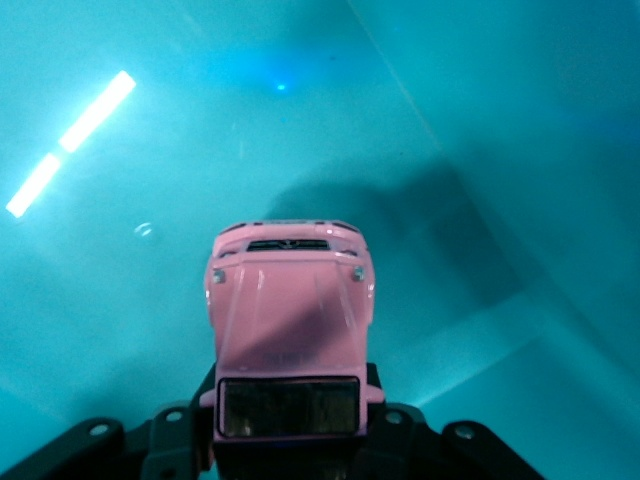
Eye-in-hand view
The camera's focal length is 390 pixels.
Operator: width of the pink jeep toy?
Robot: 4.4 cm
Operator: What's the depth of the pink jeep toy in this frame?
Robot: 10.8 cm
Operator: longest dimension the pink jeep toy
Robot: 6.5 cm
